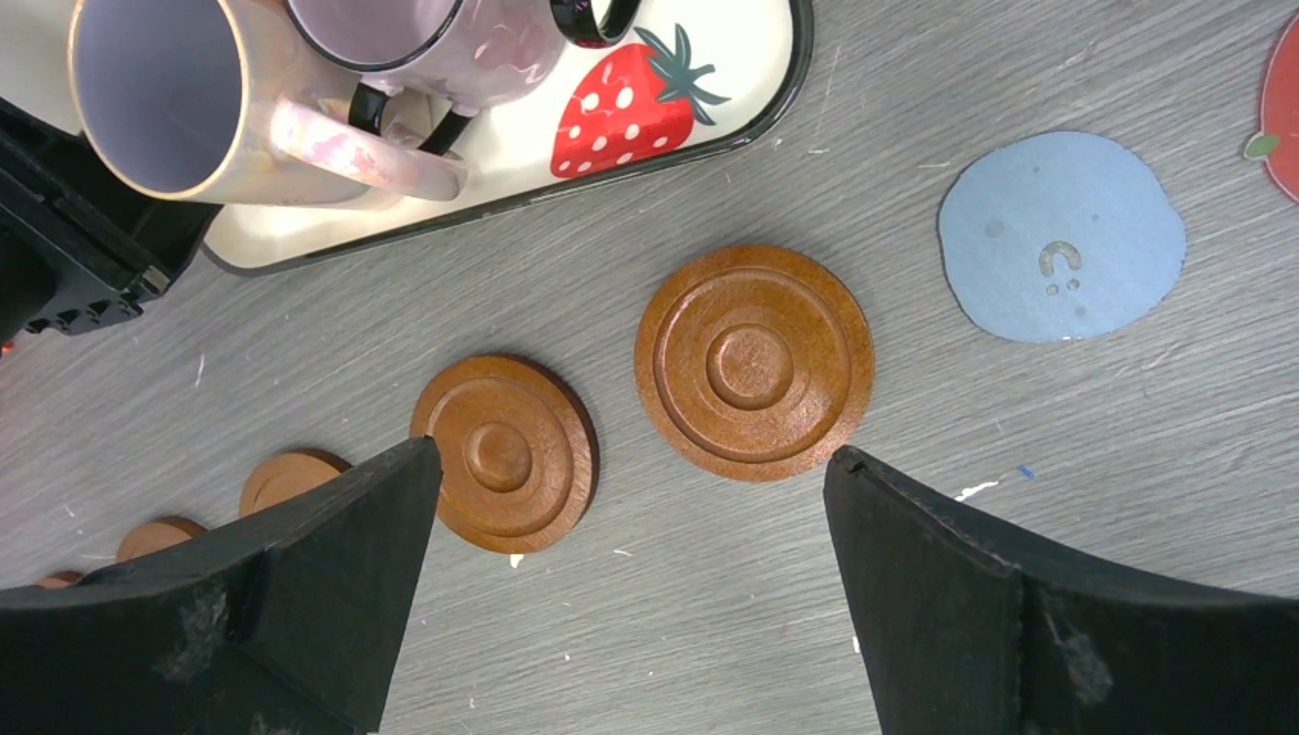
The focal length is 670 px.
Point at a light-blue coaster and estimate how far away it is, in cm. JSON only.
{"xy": [1060, 235], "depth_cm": 26.4}
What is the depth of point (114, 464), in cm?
46.2
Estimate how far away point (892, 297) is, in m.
0.289
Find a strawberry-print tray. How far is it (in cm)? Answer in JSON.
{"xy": [746, 62], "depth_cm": 28.5}
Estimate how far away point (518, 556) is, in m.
0.373
